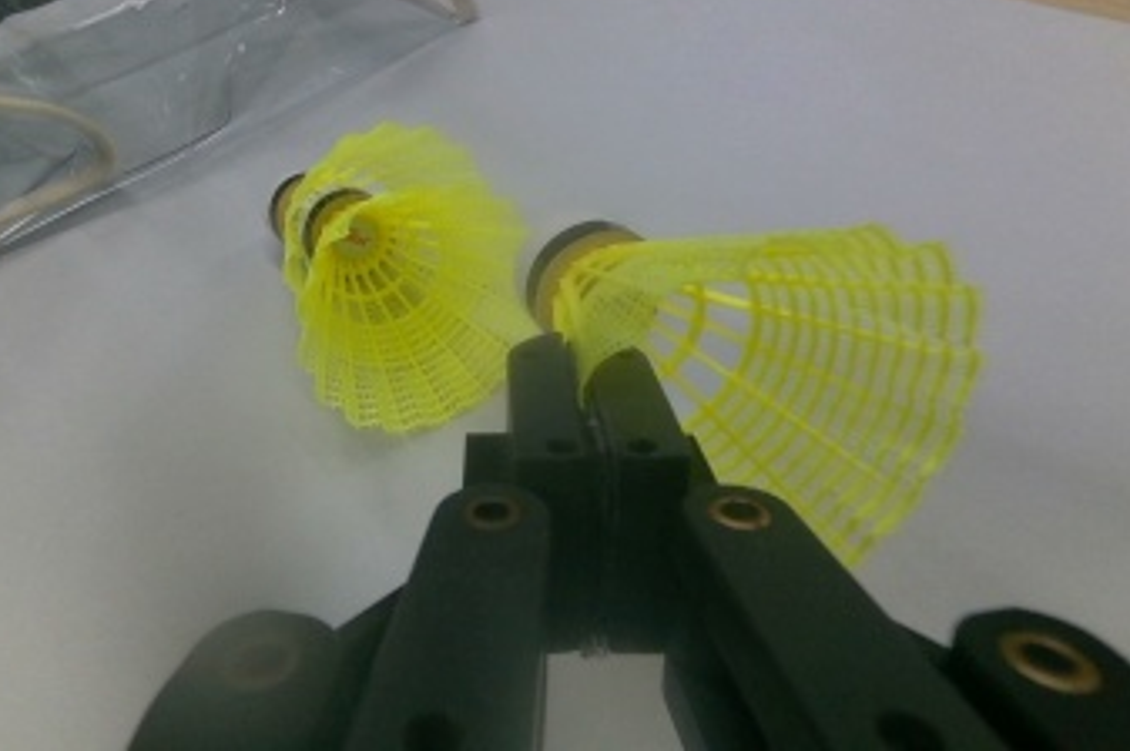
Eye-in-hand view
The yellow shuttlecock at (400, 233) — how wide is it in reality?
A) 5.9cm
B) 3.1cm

A)

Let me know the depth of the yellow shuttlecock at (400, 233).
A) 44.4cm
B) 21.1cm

B)

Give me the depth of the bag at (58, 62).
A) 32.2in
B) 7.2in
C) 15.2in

C)

